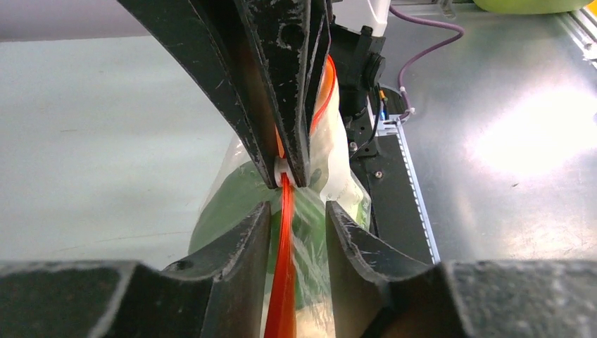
**i need the depth for the spot at pixel (217,86)**
Along the camera's viewing axis, the spot at pixel (217,86) is 11.0 cm out.

**what is distance of the spot at pixel (165,144) to the camera**
In this image, the depth of the spot at pixel (165,144) is roughly 46.3 cm.

**Estimate how far the spot at pixel (147,202) lies from the spot at pixel (170,103) in the physical scene.**
In the real scene, the spot at pixel (170,103) and the spot at pixel (147,202) are separated by 18.4 cm, point to point.

**Tell me how far into the scene the spot at pixel (478,229) sits, measured from the camera.**
The distance between the lens and the spot at pixel (478,229) is 37.9 cm.

**camera to the spot at pixel (170,103) distance pls**
Relative to the camera, the spot at pixel (170,103) sits at a depth of 50.8 cm.

